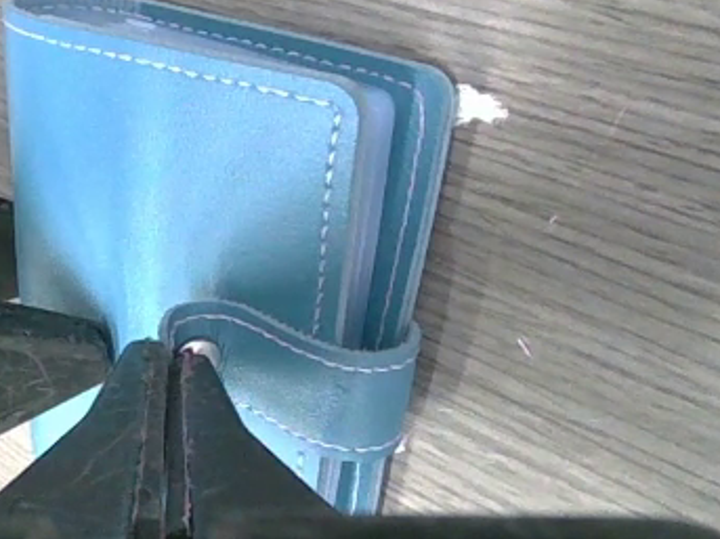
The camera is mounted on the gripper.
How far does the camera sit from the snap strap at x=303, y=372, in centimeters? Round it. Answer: The camera sees the snap strap at x=303, y=372 at a depth of 14 cm.
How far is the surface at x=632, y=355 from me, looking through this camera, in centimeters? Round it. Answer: The camera is separated from the surface at x=632, y=355 by 14 cm.
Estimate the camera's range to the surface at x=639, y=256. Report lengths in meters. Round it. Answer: The surface at x=639, y=256 is at a depth of 0.13 m.
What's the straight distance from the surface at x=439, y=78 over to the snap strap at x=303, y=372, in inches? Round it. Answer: The distance from the surface at x=439, y=78 to the snap strap at x=303, y=372 is 2 in.
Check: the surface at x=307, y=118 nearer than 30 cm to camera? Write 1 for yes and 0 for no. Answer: 1
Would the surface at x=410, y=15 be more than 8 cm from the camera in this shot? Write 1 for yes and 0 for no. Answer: 1
